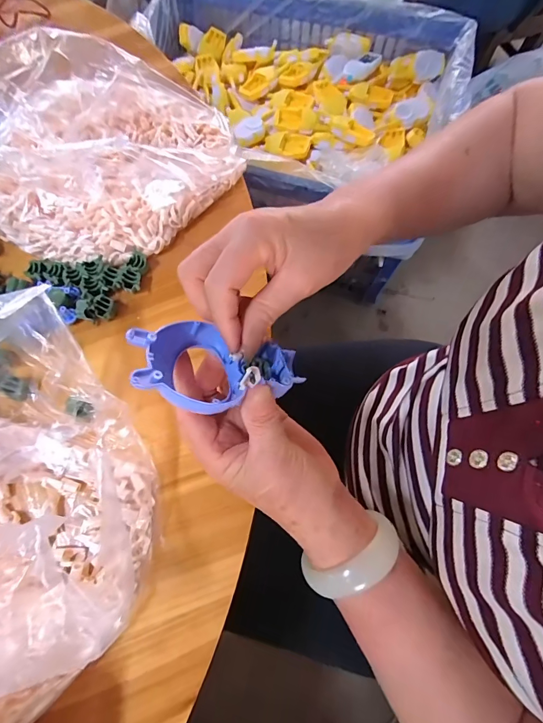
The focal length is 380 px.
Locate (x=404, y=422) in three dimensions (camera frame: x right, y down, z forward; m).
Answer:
(0.121, 0.056, 0.355)

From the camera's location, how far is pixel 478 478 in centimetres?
22.8

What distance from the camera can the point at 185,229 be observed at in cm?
33.8

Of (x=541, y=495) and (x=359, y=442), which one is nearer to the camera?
(x=541, y=495)

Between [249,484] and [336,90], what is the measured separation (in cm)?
111.5

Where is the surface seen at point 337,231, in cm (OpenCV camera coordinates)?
(3.7, -7.5, 21.8)

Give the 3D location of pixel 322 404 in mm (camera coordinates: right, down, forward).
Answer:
(69, 60, 529)

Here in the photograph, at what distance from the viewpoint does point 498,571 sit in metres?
0.20

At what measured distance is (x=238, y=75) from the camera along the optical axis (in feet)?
3.35

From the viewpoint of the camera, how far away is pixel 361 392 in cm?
53.3

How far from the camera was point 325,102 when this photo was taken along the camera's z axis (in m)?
0.97

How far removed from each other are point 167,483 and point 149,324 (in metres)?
0.13

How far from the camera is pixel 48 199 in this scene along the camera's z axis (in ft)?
1.03

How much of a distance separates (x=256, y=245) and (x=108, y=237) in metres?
0.18

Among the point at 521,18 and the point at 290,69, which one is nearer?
the point at 290,69

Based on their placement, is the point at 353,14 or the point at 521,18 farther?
the point at 521,18

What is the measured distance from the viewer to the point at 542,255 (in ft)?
0.80

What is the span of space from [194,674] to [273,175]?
803 millimetres

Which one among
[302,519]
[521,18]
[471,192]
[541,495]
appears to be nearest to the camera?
[541,495]

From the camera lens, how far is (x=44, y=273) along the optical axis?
30.7 centimetres

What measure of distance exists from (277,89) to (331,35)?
0.827ft

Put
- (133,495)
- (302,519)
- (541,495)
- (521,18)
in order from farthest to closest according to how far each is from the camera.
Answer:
(521,18) > (133,495) > (302,519) > (541,495)

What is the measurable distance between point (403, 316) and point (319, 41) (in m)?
0.85
